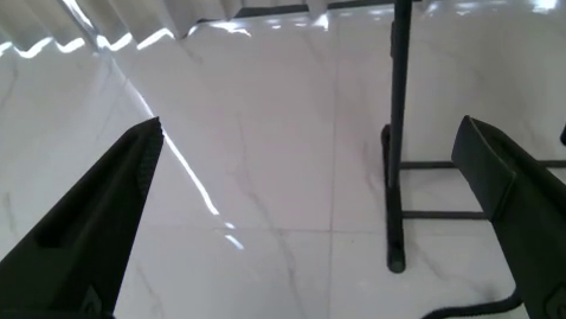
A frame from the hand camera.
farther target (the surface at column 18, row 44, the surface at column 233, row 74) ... surface at column 18, row 44
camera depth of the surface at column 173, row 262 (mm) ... 987
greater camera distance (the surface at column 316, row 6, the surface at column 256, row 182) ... surface at column 316, row 6
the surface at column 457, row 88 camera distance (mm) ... 1157
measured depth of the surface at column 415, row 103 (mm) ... 1148
